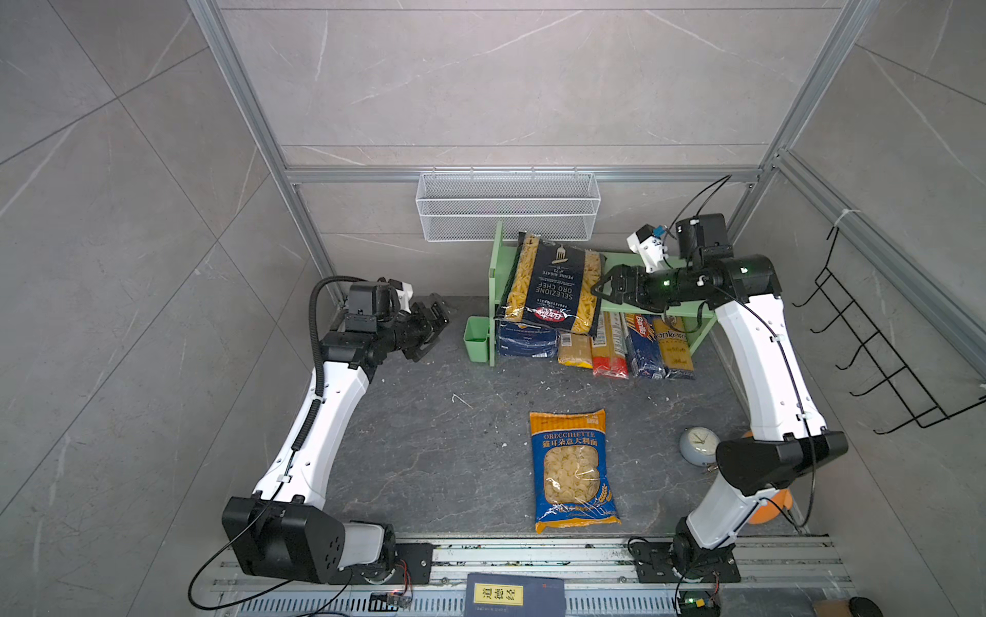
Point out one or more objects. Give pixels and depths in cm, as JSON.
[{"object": "black wire hook rack", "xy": [827, 282], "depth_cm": 78.0}]
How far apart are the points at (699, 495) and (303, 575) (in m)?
0.79
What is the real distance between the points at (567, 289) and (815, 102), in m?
0.67
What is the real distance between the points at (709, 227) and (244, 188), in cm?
91.7
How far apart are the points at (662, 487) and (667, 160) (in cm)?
77.9
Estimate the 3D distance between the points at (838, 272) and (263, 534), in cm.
107.0
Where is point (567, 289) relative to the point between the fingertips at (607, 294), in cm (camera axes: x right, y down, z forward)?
-7.0, -1.6, 5.4
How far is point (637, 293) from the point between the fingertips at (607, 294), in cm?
11.2
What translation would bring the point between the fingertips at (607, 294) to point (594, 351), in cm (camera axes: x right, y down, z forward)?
1.9, 12.3, 17.8
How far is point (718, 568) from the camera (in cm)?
74.2
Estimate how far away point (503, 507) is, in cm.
82.1
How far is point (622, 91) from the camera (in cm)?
80.8
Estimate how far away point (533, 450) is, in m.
0.90
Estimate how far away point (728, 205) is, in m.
1.01
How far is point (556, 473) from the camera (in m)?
0.83
